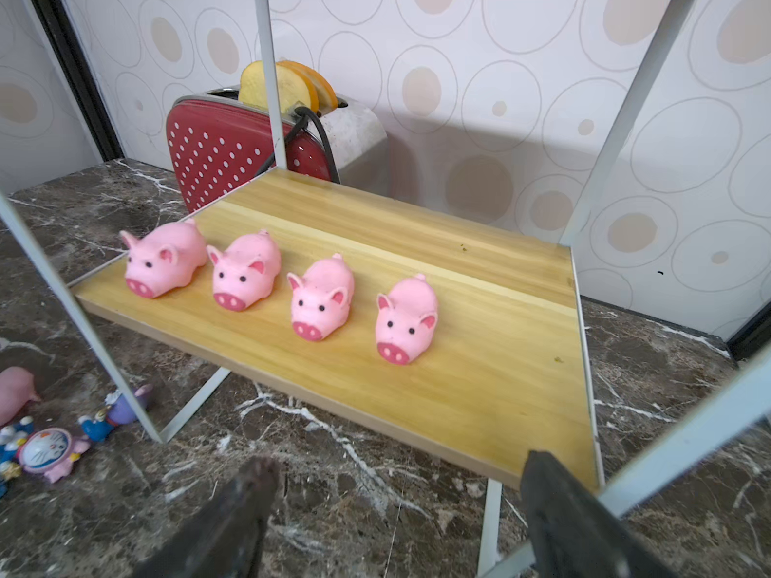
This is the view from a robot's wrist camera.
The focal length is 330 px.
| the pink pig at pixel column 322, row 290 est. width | 3.1 cm |
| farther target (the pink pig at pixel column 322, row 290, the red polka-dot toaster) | the red polka-dot toaster |
